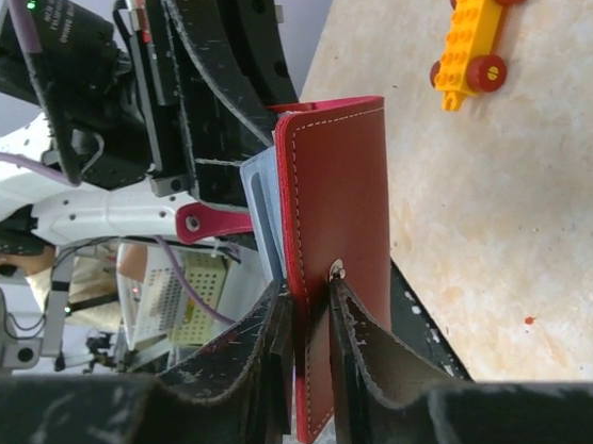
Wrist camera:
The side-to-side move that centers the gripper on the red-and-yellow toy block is 11 centimetres to the right.
